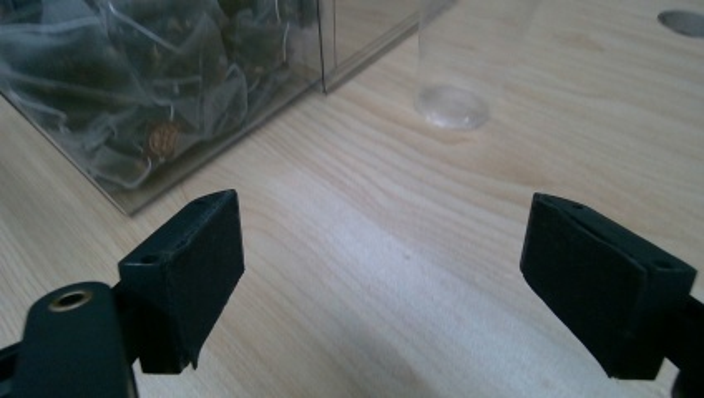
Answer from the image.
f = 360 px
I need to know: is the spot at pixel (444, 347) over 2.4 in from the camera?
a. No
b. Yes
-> b
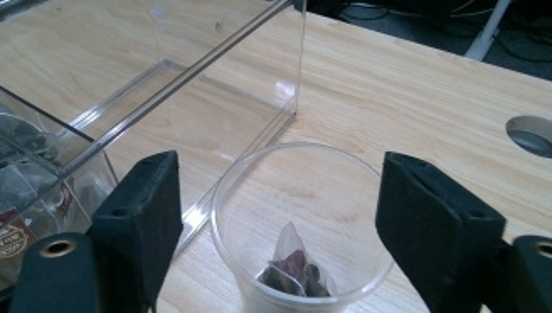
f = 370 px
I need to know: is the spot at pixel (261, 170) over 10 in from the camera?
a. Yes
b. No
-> b
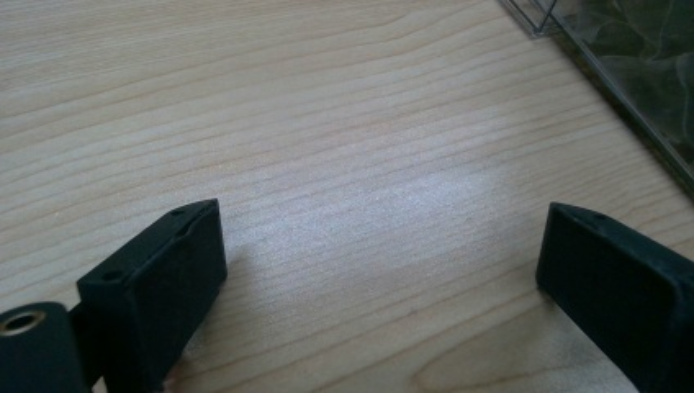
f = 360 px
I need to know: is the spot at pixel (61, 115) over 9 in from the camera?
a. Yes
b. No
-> b
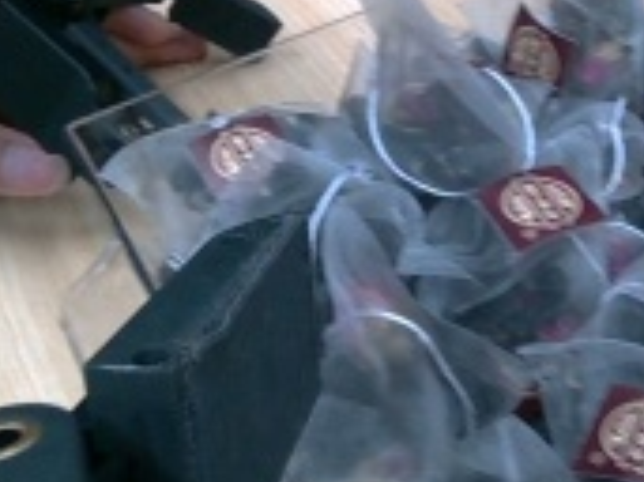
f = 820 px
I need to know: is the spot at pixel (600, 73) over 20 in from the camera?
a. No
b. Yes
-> a
